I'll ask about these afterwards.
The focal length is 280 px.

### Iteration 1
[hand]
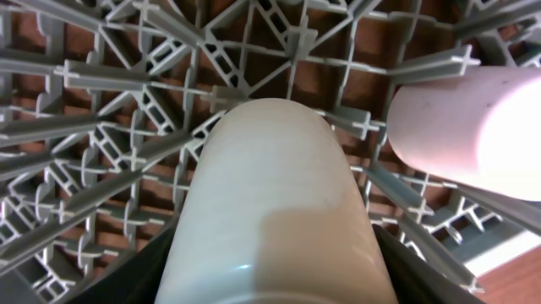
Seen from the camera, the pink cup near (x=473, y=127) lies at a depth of 12.0 cm.
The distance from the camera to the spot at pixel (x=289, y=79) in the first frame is 21.1 cm.

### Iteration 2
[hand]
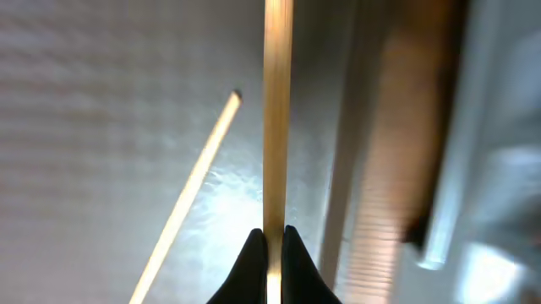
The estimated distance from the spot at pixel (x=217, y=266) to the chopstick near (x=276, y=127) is 14.3 cm.

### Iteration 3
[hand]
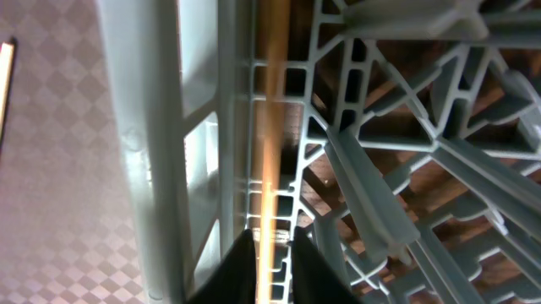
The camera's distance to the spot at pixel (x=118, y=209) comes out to 17.4 cm.
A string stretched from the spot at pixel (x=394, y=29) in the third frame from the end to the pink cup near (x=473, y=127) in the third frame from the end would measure 11.5 cm.
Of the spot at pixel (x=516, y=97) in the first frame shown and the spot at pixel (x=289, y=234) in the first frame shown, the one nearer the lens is the spot at pixel (x=289, y=234) in the first frame shown.
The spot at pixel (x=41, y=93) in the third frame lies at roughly 14.8 cm from the camera.
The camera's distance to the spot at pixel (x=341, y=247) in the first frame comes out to 6.6 cm.
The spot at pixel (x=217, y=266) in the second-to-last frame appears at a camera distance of 18.3 cm.
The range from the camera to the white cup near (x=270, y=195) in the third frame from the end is 7.3 cm.
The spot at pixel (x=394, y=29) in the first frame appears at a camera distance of 20.2 cm.
